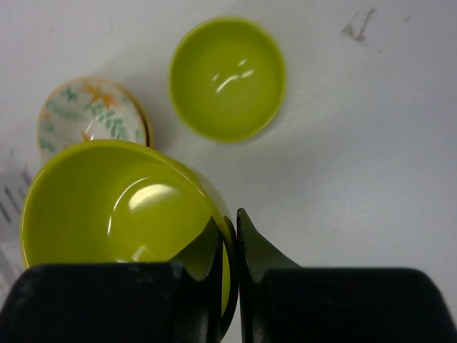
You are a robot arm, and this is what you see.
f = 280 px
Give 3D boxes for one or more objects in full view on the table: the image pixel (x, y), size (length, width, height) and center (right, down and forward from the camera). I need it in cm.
1. small green bowl: [227, 76]; [10.7, 10.6, 5.6]; [0.3, -8.7, 28.5] cm

